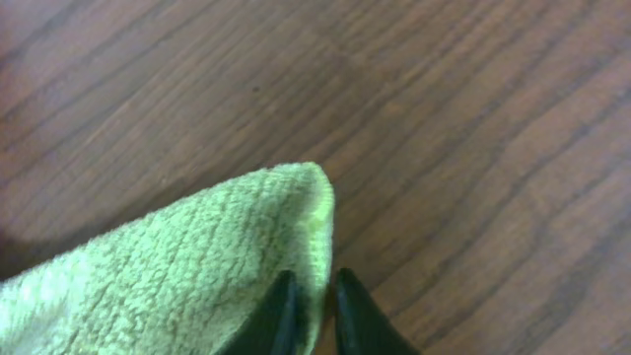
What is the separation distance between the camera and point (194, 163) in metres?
0.116

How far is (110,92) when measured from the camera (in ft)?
0.419

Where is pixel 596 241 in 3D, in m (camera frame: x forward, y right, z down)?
(0.089, 0.080, 0.018)

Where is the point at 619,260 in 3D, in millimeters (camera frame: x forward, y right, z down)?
(87, 84, 23)

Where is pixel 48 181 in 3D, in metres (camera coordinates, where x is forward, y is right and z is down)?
(0.128, -0.107, 0.002)

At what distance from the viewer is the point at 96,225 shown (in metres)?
0.121

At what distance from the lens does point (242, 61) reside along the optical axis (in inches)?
4.63

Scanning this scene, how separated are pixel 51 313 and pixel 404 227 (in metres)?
0.111

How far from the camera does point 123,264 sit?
0.095 m

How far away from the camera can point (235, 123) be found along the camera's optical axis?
11.5 cm

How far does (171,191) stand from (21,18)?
0.377 ft

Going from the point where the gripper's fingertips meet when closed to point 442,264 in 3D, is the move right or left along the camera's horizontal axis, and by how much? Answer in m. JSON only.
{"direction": "right", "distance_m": 0.039}

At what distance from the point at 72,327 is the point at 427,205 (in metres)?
0.109

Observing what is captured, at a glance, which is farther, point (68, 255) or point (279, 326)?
point (68, 255)

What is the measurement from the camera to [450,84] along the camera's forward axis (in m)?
0.102

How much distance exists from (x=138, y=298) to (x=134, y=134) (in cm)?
6.3

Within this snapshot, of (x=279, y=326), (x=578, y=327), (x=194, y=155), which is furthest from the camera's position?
(x=194, y=155)

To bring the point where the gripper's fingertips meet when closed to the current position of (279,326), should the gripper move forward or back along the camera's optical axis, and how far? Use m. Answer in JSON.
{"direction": "back", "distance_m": 0.033}

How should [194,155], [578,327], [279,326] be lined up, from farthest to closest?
1. [194,155]
2. [578,327]
3. [279,326]

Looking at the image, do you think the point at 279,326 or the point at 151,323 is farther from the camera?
the point at 151,323

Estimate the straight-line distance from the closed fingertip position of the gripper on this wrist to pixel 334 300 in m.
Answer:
0.009

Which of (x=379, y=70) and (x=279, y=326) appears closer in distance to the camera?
(x=279, y=326)

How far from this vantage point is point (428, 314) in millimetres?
94

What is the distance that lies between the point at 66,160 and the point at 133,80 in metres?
0.042

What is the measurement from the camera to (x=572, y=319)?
0.287ft

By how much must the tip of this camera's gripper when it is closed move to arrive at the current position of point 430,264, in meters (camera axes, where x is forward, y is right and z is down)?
(0.001, 0.036, -0.008)

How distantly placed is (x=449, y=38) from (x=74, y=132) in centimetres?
14.6
